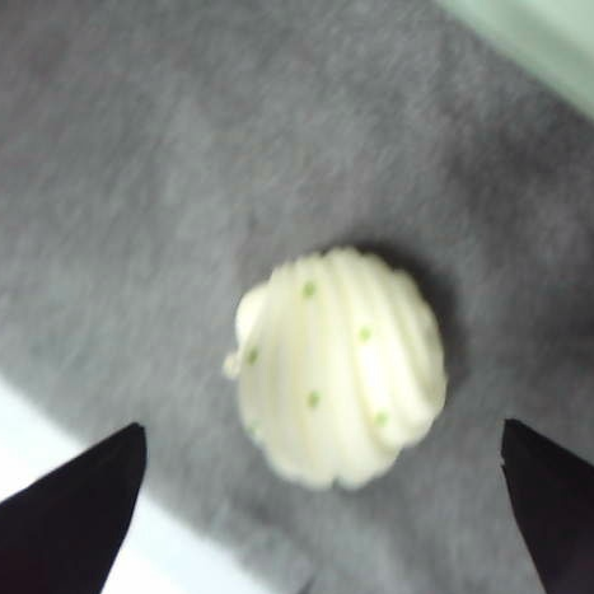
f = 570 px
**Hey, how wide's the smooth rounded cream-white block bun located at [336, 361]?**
0.054 m.

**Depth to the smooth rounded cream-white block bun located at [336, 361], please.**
0.135 m.

